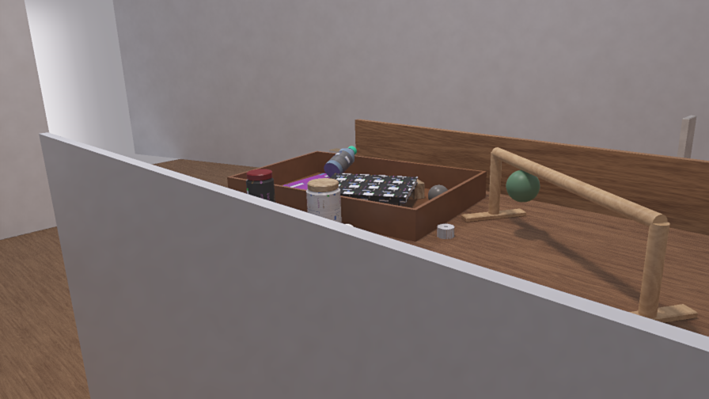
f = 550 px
the gear located at (x=445, y=231) z-depth = 49 in
nearer item, the ball located at (x=522, y=186) vs point (x=517, y=308) = Point (x=517, y=308)
distance camera to the bottle located at (x=340, y=161) = 64 in
distance from camera to point (x=151, y=383) = 44 in
measured depth of the book located at (x=376, y=187) = 58 in
